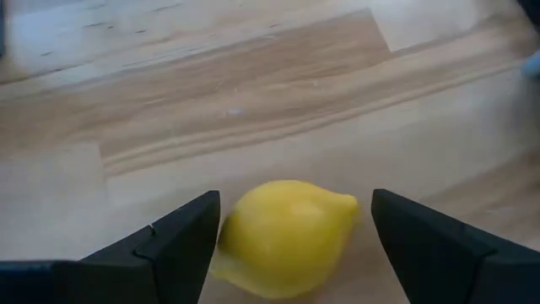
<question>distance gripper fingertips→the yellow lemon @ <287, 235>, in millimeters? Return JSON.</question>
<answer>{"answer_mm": 16}</answer>
